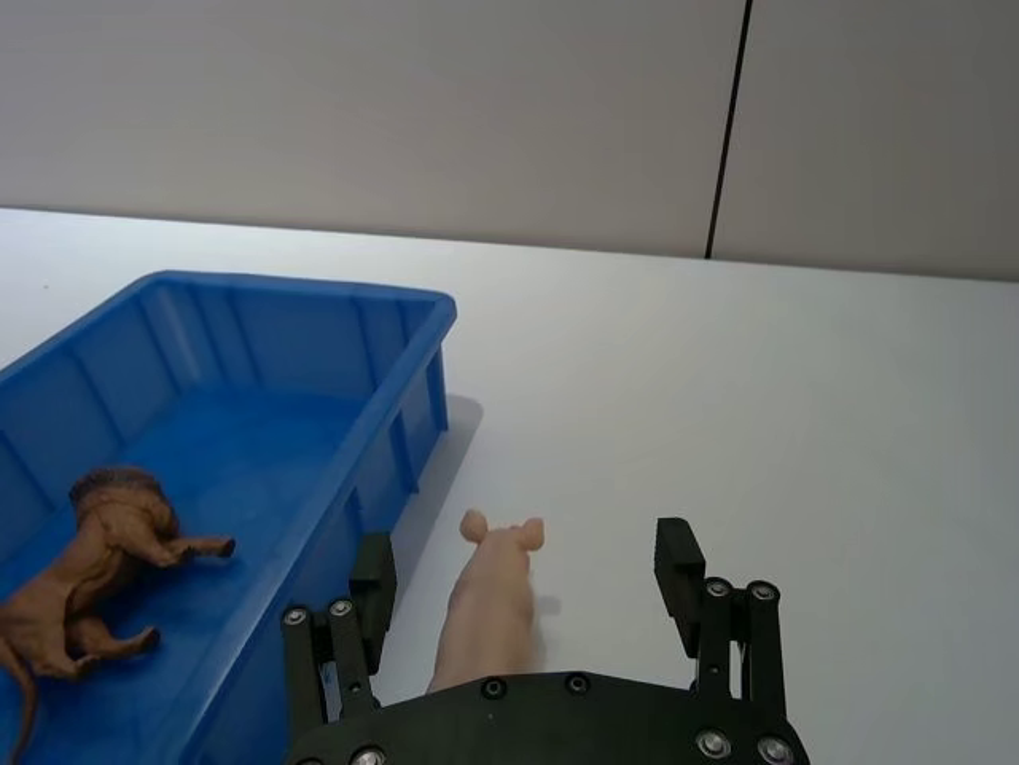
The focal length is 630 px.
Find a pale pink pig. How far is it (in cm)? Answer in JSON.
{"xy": [492, 606], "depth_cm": 20.0}
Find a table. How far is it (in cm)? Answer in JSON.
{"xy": [798, 367], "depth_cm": 37.7}
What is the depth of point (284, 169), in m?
0.543
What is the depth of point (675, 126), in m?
0.447
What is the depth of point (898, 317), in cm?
41.3
